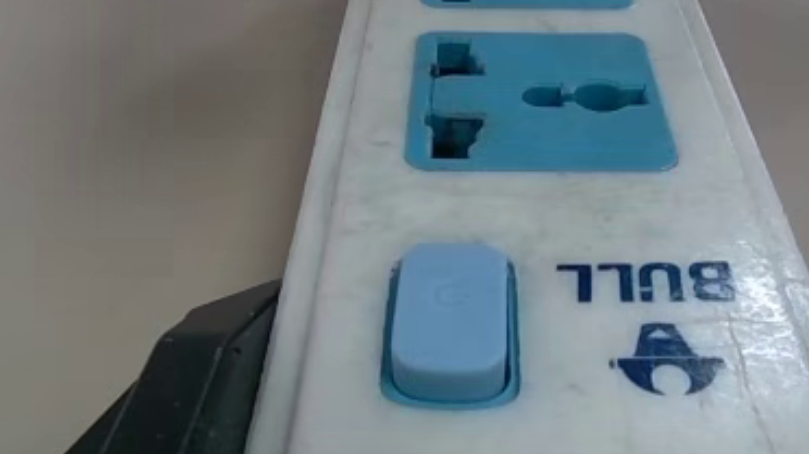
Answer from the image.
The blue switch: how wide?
12 millimeters
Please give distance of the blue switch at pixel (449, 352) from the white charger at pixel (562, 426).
12 millimeters
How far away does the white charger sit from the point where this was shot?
75 millimeters
